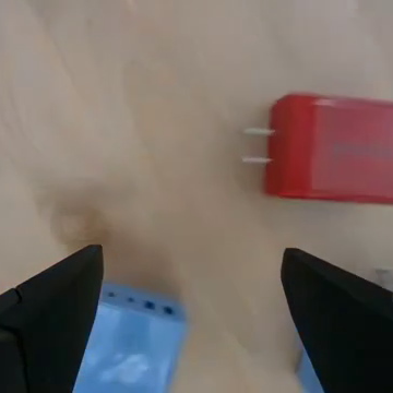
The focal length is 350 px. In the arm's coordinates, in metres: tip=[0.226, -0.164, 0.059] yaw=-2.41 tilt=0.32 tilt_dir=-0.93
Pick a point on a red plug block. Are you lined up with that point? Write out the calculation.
Red plug block: at (341, 149)
Spot straight below the gripper: (174, 234)
Gap right in the image ≈ 0.069 m
Gap up in the image ≈ 0.040 m
Image right, in the arm's axes = (cos(yaw), sin(yaw)) = (cos(-2.41), sin(-2.41)) = (-0.744, -0.668)
Image up, in the arm's axes = (-sin(yaw), cos(yaw)) = (0.668, -0.744)
Move = gap right * image right + gap up * image up = 0.069 * (-0.744, -0.668) + 0.040 * (0.668, -0.744) = (-0.025, -0.076) m
Target = tip + move = (0.226, -0.164) + (-0.025, -0.076) = (0.201, -0.240) m
Distance to move = sqrt((-0.025)^2 + (-0.076)^2) = 0.080 m
Lined up (within 0.02 m)? 0.080 >= 0.02, so no
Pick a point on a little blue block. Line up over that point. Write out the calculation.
Little blue block: at (131, 349)
Spot straight below the gripper: (174, 234)
Gap right in the image ≈ -0.021 m
Gap up in the image ≈ -0.047 m
Image right, in the arm's axes = (cos(yaw), sin(yaw)) = (cos(-2.41), sin(-2.41)) = (-0.744, -0.668)
Image up, in the arm's axes = (-sin(yaw), cos(yaw)) = (0.668, -0.744)
Move = gap right * image right + gap up * image up = -0.021 * (-0.744, -0.668) + (-0.047) * (0.668, -0.744) = (-0.016, 0.049) m
Target = tip + move = (0.226, -0.164) + (-0.016, 0.049) = (0.210, -0.115) m
Distance to move = sqrt((-0.016)^2 + 0.049^2) = 0.052 m
Lined up already (within 0.02 m)? 0.052 >= 0.02, so no
